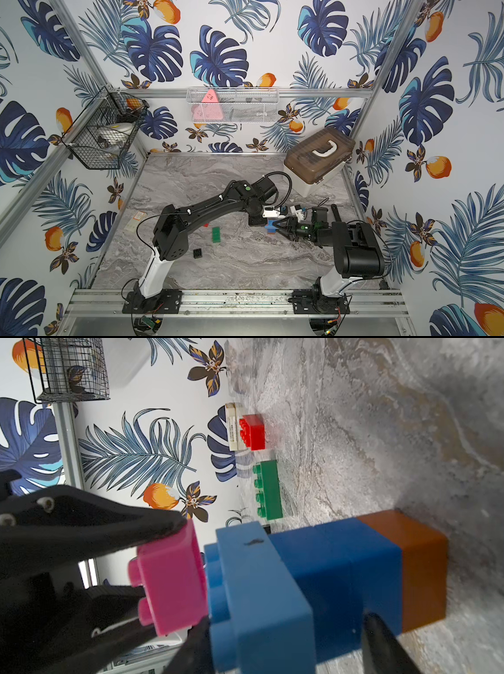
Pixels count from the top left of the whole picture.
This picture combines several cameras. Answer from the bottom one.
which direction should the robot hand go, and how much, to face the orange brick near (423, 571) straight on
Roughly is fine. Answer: Right 0.04 meters; up 0.01 meters.
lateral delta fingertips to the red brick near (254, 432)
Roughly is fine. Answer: Left 0.05 meters.
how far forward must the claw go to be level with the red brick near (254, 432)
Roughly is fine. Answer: 0.29 meters.
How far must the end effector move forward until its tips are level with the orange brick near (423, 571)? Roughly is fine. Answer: 0.01 meters.
